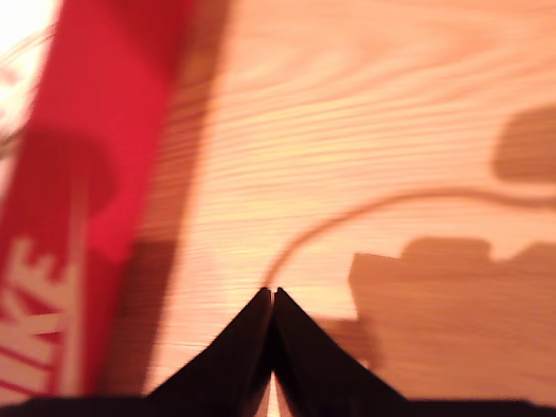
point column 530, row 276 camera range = 17 centimetres
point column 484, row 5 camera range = 20 centimetres
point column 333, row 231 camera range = 19 centimetres
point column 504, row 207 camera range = 18 centimetres
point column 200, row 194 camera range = 21 centimetres
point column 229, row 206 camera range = 20 centimetres
